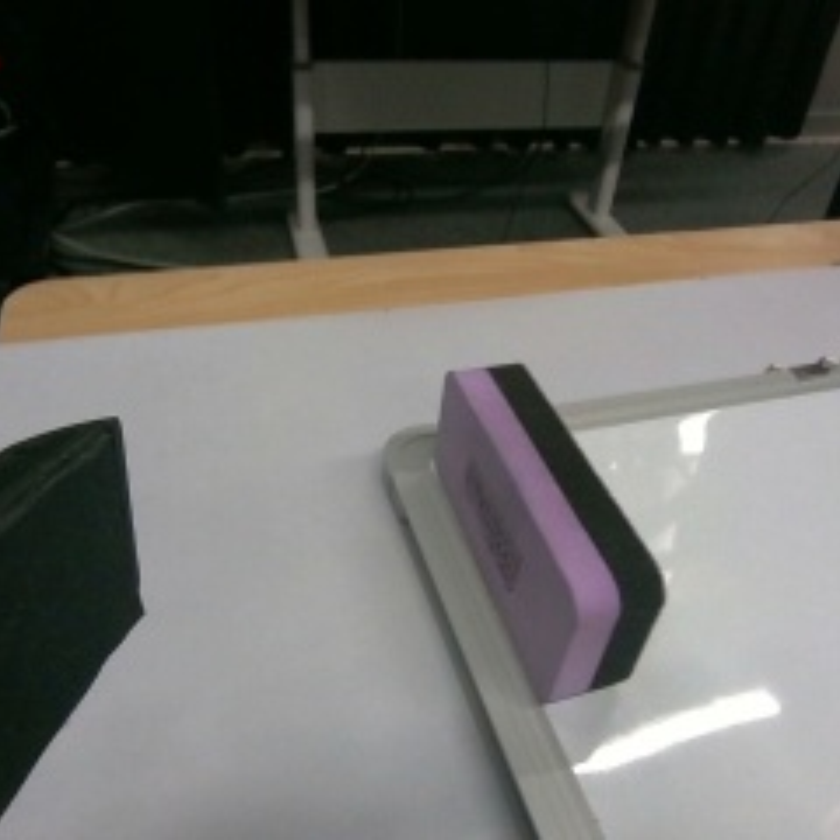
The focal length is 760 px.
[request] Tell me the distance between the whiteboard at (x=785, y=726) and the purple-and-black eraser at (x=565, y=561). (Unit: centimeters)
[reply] The 3D distance between the whiteboard at (x=785, y=726) and the purple-and-black eraser at (x=565, y=561) comes to 9.2 cm.
